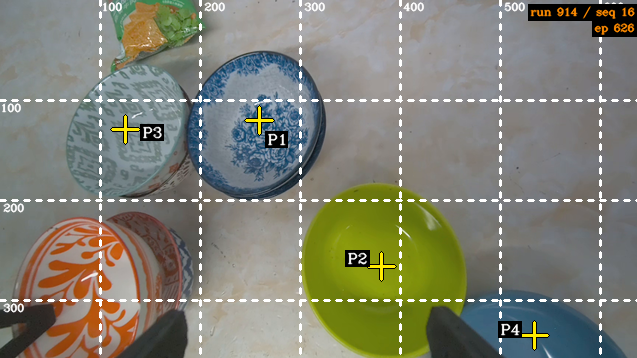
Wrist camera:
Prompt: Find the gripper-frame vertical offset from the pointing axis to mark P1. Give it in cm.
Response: 1.9 centimetres up

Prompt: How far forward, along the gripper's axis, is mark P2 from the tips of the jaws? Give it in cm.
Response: about 9.3 centimetres

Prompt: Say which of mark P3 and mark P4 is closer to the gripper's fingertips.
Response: mark P4

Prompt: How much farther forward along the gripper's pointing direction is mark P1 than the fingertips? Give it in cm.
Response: about 17.1 centimetres

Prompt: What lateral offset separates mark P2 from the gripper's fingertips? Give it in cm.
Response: 6.5 centimetres right

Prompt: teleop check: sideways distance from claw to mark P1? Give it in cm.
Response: 4.5 centimetres left

